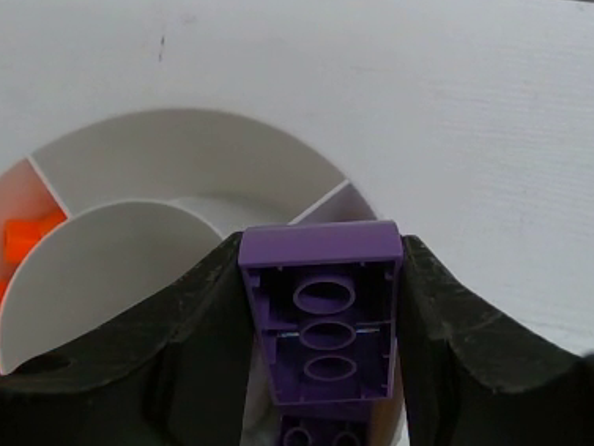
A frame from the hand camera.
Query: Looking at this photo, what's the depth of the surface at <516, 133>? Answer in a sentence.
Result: I'd say 0.30 m.
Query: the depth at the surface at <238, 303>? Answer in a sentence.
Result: That's 0.12 m.
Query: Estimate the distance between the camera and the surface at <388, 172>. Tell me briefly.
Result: Approximately 0.30 m.
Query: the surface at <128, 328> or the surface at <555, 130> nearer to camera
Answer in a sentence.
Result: Pretty sure it's the surface at <128, 328>.
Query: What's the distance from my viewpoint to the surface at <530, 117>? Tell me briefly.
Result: Estimated at 0.30 m.
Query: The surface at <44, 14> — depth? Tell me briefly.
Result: Roughly 0.34 m from the viewpoint.
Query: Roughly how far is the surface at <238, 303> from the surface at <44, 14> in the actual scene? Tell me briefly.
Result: About 0.29 m, straight-line.
